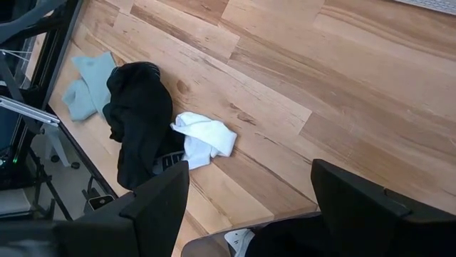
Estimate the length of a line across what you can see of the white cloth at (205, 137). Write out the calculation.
True size ≈ 7.0 cm
Edge pixels: (197, 114), (213, 157)
Size in pixels = √((213 − 197)² + (157 − 114)²) = 46 px
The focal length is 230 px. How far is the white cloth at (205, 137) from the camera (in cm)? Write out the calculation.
Depth = focal length × true size ÷ size in pixels = 230 × 7.0 ÷ 46 = 35.0 cm
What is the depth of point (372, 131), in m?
0.245
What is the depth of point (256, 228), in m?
0.274
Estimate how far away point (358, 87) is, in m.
0.254
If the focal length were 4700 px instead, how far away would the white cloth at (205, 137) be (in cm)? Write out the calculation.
Depth = focal length × true size ÷ size in pixels = 4700 × 7.0 ÷ 46 = 715.2 cm
